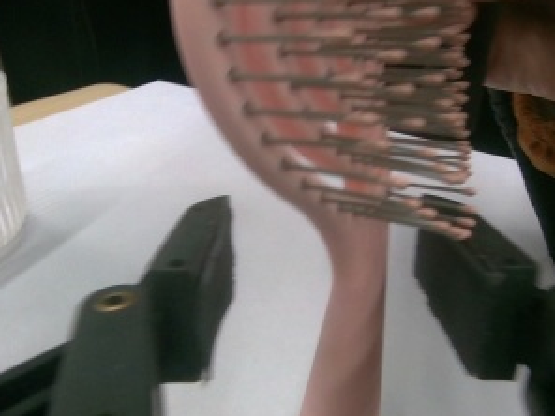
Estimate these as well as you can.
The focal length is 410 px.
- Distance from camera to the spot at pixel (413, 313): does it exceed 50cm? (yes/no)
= No.
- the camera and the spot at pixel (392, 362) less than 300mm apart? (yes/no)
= Yes.
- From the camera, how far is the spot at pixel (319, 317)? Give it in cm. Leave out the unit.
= 23.2
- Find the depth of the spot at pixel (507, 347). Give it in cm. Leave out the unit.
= 7.4
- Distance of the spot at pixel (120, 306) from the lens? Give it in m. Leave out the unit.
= 0.068
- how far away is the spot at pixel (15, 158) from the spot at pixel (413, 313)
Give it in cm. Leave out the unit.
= 26.0
